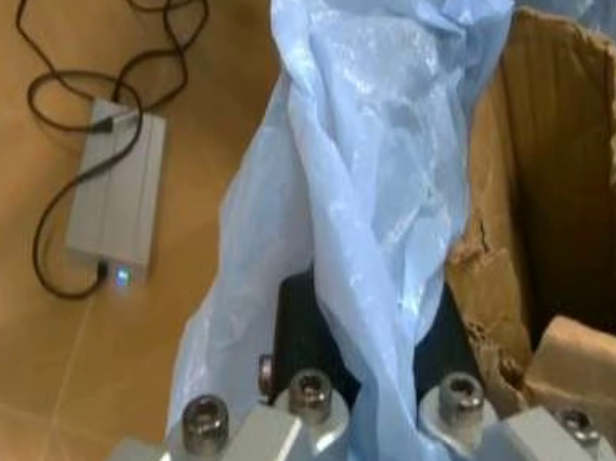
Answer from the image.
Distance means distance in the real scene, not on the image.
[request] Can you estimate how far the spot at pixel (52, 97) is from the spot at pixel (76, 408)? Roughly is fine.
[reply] 0.46 m.
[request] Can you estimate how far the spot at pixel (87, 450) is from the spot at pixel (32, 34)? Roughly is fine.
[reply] 0.63 m.
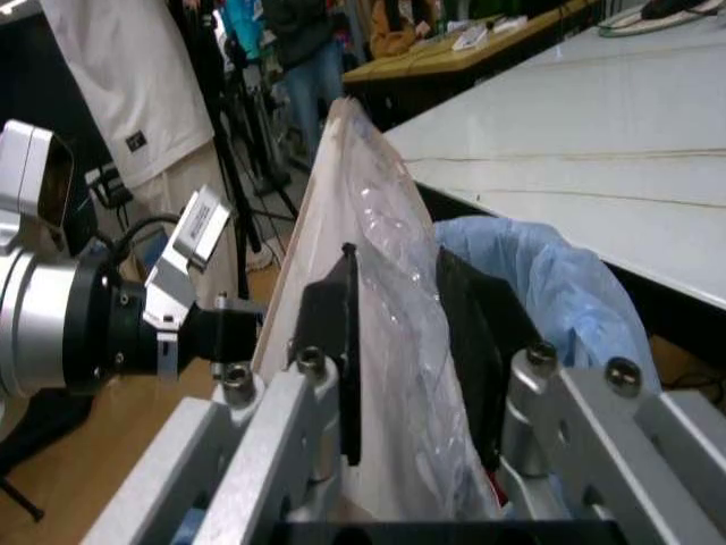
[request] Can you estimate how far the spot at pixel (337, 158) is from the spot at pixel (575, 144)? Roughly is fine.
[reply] 0.37 m.
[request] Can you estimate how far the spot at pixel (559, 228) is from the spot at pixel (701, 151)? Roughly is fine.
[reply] 0.15 m.
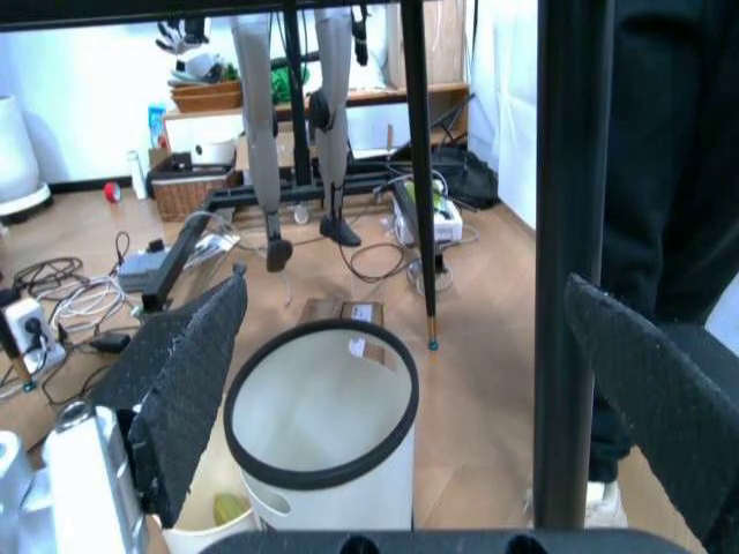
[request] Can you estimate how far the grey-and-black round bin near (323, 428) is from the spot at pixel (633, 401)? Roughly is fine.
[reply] 0.52 m.
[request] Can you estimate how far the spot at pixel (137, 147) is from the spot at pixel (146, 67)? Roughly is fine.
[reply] 0.39 m.
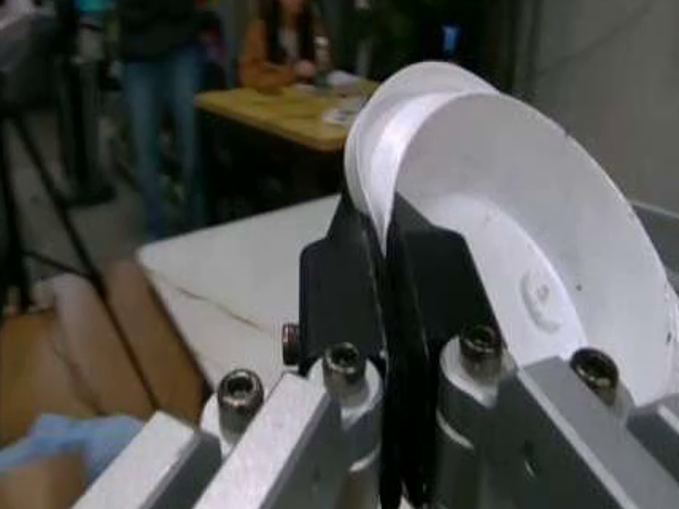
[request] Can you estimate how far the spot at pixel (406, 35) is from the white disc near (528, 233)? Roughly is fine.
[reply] 2.82 m.
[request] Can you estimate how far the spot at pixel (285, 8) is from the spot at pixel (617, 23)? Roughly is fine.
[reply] 1.58 m.
